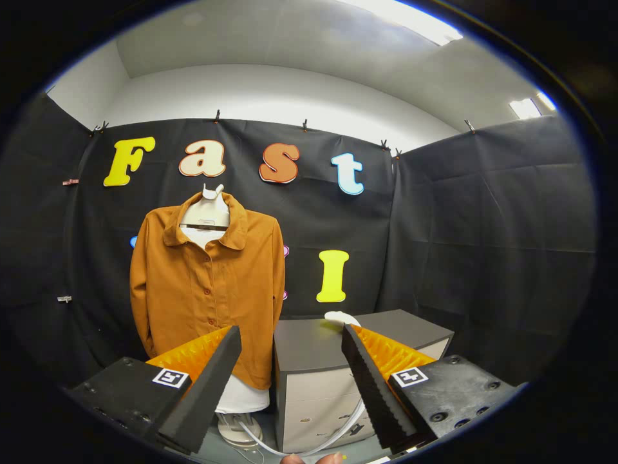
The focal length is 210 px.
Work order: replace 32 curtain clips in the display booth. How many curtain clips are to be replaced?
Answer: The work order calls for 32 curtain clips to be replaced.
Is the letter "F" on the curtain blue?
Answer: No, the letter "F" is yellow.
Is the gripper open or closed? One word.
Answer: Open
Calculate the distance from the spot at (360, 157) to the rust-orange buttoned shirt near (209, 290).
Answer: roughly 1135 mm
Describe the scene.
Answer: A garment hangs on a white mannequin in front of black curtains decorated with large colorful letters. A low grey cabinet stands to its right, and a gripper with two dark jaws reaches in from the bottom. Bright lights are visible on the ceiling above.
